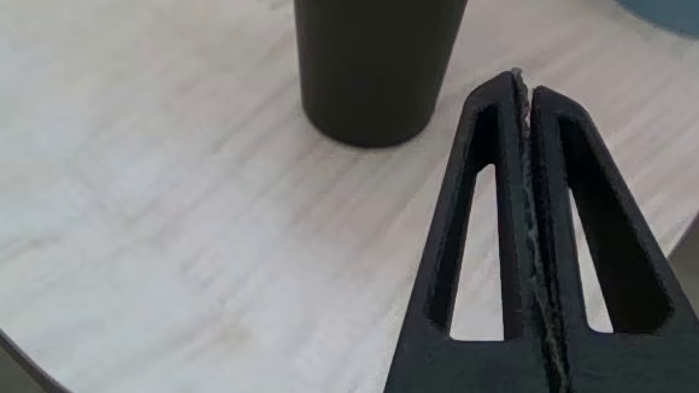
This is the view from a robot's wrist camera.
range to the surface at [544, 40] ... 42.7 centimetres.
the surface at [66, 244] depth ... 32.9 centimetres.
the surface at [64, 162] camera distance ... 35.6 centimetres.
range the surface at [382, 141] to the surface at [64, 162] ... 13.9 centimetres.
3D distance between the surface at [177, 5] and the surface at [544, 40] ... 20.2 centimetres.
